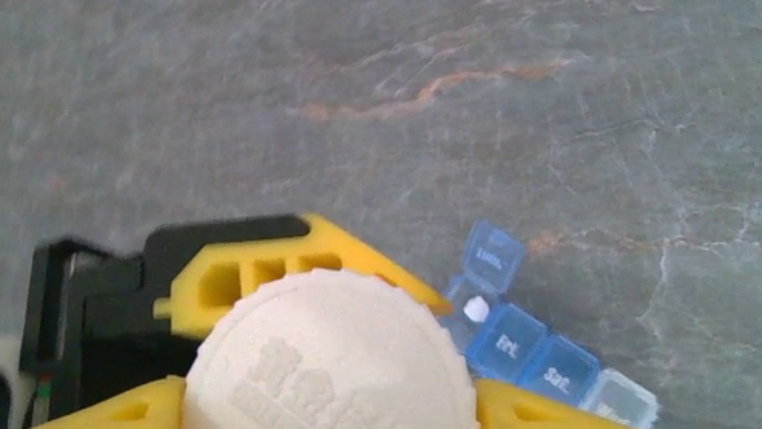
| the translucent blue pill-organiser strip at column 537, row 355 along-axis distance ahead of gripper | 0.17 m. |
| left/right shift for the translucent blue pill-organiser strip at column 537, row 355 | Right: 0.10 m. |
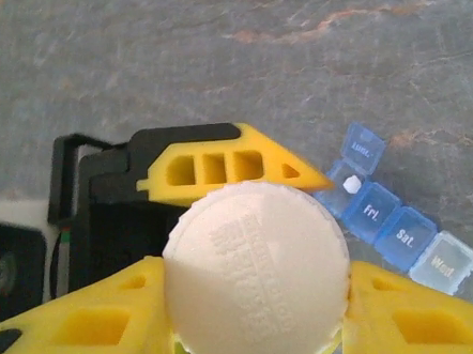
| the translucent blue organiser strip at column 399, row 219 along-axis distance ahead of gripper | 0.16 m. |
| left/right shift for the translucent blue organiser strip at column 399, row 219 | Right: 0.10 m. |
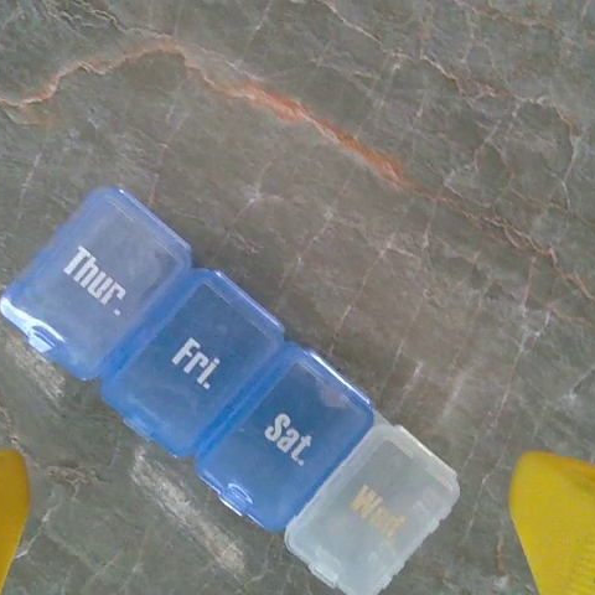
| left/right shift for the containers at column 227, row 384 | Left: 0.01 m. |
